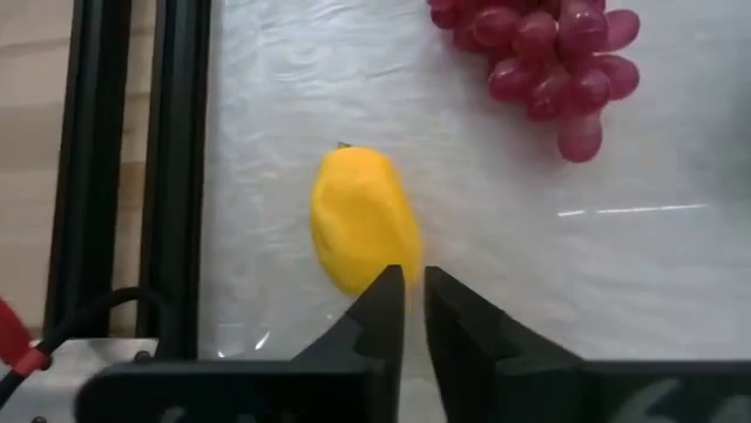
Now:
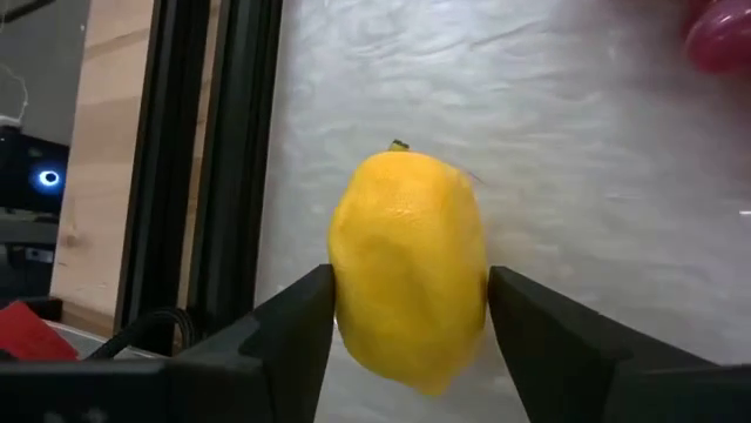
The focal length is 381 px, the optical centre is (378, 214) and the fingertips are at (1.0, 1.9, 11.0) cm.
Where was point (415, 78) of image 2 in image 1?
[329, 98]
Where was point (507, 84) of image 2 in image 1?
[393, 103]
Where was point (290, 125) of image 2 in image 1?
[224, 132]
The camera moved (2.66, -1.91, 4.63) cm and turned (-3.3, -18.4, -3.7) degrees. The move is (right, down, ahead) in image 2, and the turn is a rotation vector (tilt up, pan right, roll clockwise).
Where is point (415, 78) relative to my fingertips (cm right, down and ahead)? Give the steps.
In image 1: (329, 98)
Lens distortion: small
With the camera's turn undone = (329, 98) rotated by (3.3, 18.4, 3.7) degrees = (461, 73)
Shift in x = 461 − 415 = 46 px
Pixels from centre = 461 − 378 = 83 px
Depth = (focal length × move right − pixels from centre × move ahead) / shift = (381 × 2.66 − 83 × 4.63) / 46 = (1013.46 − 384.29) / 46 = 629.17 / 46 = 13.7 cm
Right of the camera = (x − centre x) × depth / focal length = (415 − 378) × 13.7 / 381 = 1.3 cm
Down from the camera = (y − centre y) × depth / focal length = (78 − 214) × 13.7 / 381 = -4.9 cm
Offset = (right, down, depth) − fingertips = (1.3, -4.9, 13.7) − (1.0, 1.9, 11.0) = (0.3, -6.8, 2.7) cm
Between the fingers? no
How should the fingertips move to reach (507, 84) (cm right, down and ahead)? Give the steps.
In image 1: (393, 103)
Lens distortion: small
With the camera's turn undone = (393, 103) rotated by (3.3, 18.4, 3.7) degrees = (532, 75)
Shift in x = 532 − 507 = 25 px
Pixels from centre = 532 − 378 = 154 px
Depth = (focal length × move right − pixels from centre × move ahead) / shift = (381 × 2.66 − 154 × 4.63) / 25 = (1013.46 − 713.02) / 25 = 300.44 / 25 = 12.0 cm
Right of the camera = (x − centre x) × depth / focal length = (507 − 378) × 12.0 / 381 = 4.1 cm
Down from the camera = (y − centre y) × depth / focal length = (84 − 214) × 12.0 / 381 = -4.1 cm
Offset = (right, down, depth) − fingertips = (4.1, -4.1, 12.0) − (1.0, 1.9, 11.0) = (3.1, -6.0, 1.0) cm
Between the fingers? no
